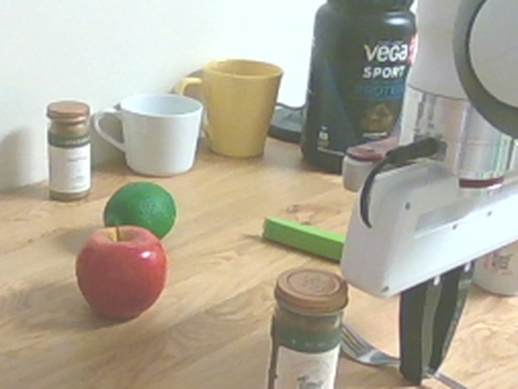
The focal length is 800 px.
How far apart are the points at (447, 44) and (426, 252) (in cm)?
13.6
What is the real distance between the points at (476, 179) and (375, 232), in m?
0.087
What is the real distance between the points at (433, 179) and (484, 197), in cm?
7.7
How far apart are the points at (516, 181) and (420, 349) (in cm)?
14.3
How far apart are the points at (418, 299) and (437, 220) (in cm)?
7.2
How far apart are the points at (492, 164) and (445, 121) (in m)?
0.042
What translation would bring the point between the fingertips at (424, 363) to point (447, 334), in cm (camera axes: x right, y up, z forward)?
1.3, 2.4, -1.2
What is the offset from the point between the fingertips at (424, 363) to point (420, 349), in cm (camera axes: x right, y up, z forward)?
-1.1, 1.5, -2.5
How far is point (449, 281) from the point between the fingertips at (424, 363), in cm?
7.0
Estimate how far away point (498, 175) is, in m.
0.544
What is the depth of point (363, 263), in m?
0.517
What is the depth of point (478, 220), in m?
0.566
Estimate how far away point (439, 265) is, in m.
0.551
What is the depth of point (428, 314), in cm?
57.8
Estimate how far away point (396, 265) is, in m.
0.515
